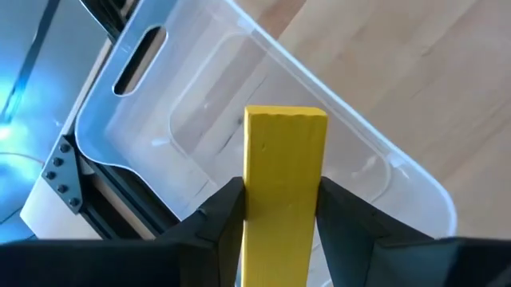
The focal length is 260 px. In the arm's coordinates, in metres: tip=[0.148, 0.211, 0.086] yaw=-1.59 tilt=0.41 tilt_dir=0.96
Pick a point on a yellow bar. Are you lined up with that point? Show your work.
Yellow bar: pixel (281, 191)
Going straight down, the gripper lands at: (281, 191)
Gap right in the image ≈ 0.004 m
Gap up in the image ≈ 0.003 m
Image right, in the arm's axes = (cos(yaw), sin(yaw)) = (cos(-1.59), sin(-1.59)) = (-0.019, -1.000)
Image up, in the arm's axes = (-sin(yaw), cos(yaw)) = (1.000, -0.019)
Move = gap right × image right + gap up × image up = 0.004 × (-0.019, -1.000) + 0.003 × (1.000, -0.019) = (0.003, -0.004) m
Goal = tip + move = (0.148, 0.211) + (0.003, -0.004) = (0.151, 0.207) m
Length of the move = √(0.003² + (-0.004)²) = 0.005 m
Lined up (within 0.02 m)? 0.005 < 0.02, so yes
